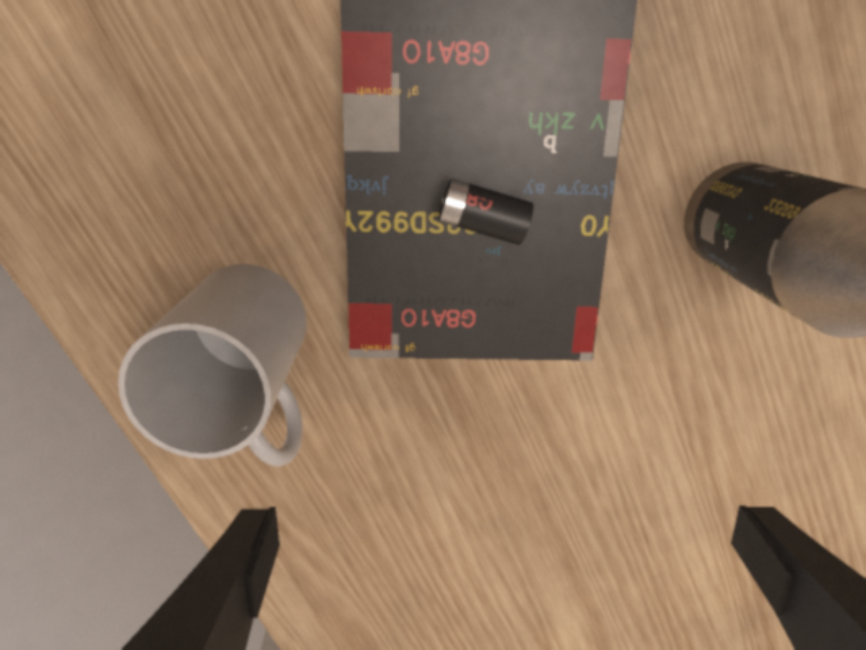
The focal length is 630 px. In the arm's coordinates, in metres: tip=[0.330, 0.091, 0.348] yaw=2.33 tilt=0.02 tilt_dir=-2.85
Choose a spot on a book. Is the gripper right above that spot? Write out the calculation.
Book: pixel (493, 130)
Where the gripper would land: (446, 218)
Gap right in the picture ~ 0.028 m
Gap up in the picture ~ 0.047 m
Picture right, in the arm's axes = (cos(yaw), sin(yaw)) = (cos(2.33), sin(2.33)) = (-0.688, 0.725)
Picture up, in the arm's axes = (-sin(yaw), cos(yaw)) = (-0.725, -0.688)
Move = gap right * picture right + gap up * picture up = 0.028 * (-0.688, 0.725) + 0.047 * (-0.725, -0.688) = (-0.053, -0.012) m
Goal = tip + move = (0.330, 0.091) + (-0.053, -0.012) = (0.277, 0.079) m
Distance to move = sqrt((-0.053)**2 + (-0.012)**2) = 0.054 m
Lined up (within 0.02 m)? 0.054 >= 0.02, so no
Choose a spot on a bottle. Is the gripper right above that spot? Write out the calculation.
Bottle: pixel (786, 241)
Where the gripper would land: (446, 218)
Gap right in the picture ~ 0.154 m
Gap up in the picture ~ 0.004 m
Picture right, in the arm's axes = (cos(yaw), sin(yaw)) = (cos(2.33), sin(2.33)) = (-0.688, 0.725)
Picture up, in the arm's axes = (-sin(yaw), cos(yaw)) = (-0.725, -0.688)
Move = gap right * picture right + gap up * picture up = 0.154 * (-0.688, 0.725) + 0.004 * (-0.725, -0.688) = (-0.109, 0.109) m
Goal = tip + move = (0.330, 0.091) + (-0.109, 0.109) = (0.221, 0.200) m
Distance to move = sqrt((-0.109)**2 + 0.109**2) = 0.154 m
Lined up (within 0.02 m)? 0.154 >= 0.02, so no
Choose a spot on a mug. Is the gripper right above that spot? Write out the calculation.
Mug: pixel (211, 375)
Where the gripper would land: (446, 218)
Gap right in the picture ~ -0.149 m
Gap up in the picture ~ -0.103 m
Picture right, in the arm's axes = (cos(yaw), sin(yaw)) = (cos(2.33), sin(2.33)) = (-0.688, 0.725)
Picture up, in the arm's axes = (-sin(yaw), cos(yaw)) = (-0.725, -0.688)
Move = gap right * picture right + gap up * picture up = -0.149 * (-0.688, 0.725) + (-0.103) * (-0.725, -0.688) = (0.177, -0.037) m
Goal = tip + move = (0.330, 0.091) + (0.177, -0.037) = (0.507, 0.054) m
Distance to move = sqrt(0.177**2 + (-0.037)**2) = 0.181 m
Lined up (within 0.02 m)? 0.181 >= 0.02, so no
